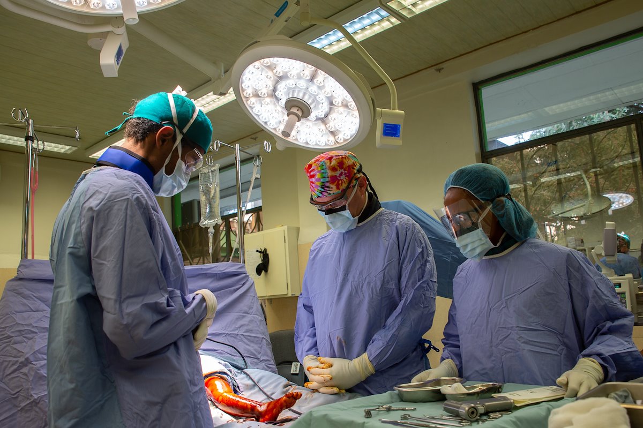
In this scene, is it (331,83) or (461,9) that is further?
(461,9)

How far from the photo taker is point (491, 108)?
4.75m

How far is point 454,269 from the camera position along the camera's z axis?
2703 mm

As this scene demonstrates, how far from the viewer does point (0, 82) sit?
4730 millimetres

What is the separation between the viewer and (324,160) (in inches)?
79.2

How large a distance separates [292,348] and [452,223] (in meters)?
2.52

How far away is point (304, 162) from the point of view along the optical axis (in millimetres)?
5699

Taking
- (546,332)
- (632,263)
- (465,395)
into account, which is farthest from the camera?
(632,263)

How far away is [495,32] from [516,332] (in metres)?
3.46

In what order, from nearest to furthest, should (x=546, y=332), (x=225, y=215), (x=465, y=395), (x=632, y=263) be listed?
(x=465, y=395) < (x=546, y=332) < (x=632, y=263) < (x=225, y=215)

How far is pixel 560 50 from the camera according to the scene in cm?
428

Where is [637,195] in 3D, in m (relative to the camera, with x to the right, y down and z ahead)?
(2.48, -0.15, 3.89)

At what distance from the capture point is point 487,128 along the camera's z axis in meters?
4.73

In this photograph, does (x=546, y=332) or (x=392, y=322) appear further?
(x=392, y=322)

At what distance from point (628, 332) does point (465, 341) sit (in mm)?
485

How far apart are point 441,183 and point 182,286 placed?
141 inches

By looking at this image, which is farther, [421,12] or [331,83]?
[421,12]

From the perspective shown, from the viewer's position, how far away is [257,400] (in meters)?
1.96

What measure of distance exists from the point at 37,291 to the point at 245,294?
1038 mm

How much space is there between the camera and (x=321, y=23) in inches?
66.3

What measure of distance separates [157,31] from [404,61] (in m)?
2.25

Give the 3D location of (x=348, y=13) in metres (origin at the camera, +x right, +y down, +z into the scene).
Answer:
(0.21, -1.54, 3.82)

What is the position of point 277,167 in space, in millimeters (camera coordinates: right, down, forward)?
(-530, -552, 5957)
